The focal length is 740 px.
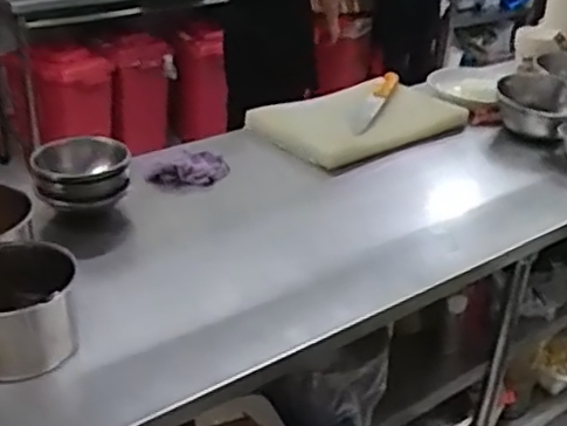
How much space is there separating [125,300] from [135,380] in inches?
8.87

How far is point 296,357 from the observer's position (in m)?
1.049

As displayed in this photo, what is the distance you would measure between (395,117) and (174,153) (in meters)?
0.533

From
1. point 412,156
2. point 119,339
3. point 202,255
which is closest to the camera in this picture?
point 119,339

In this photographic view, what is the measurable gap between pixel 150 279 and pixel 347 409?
432 millimetres

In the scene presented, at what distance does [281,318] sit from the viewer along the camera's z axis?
108.2cm

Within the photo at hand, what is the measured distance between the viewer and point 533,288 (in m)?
1.659

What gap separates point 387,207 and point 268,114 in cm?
44.1

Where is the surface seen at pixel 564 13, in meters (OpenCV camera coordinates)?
(0.779, -0.553, 2.060)

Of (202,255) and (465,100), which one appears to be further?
(465,100)

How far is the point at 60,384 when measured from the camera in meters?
0.975

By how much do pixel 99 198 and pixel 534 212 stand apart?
31.99 inches

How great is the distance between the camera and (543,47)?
2.007 metres

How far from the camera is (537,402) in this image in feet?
6.460

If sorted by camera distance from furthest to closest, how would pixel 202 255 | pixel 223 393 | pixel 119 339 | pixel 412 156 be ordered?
pixel 412 156 → pixel 202 255 → pixel 119 339 → pixel 223 393

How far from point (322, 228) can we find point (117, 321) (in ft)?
1.326

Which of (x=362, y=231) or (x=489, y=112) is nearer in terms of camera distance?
(x=362, y=231)

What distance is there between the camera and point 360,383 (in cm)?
132.4

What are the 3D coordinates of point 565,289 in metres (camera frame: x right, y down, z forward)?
(0.635, 0.173, 1.673)

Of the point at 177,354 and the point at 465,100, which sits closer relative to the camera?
the point at 177,354

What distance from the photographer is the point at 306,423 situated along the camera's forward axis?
1337 mm

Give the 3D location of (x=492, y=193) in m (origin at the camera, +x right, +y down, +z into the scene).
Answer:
(0.459, -0.042, 1.625)

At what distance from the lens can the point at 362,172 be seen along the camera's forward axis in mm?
1565
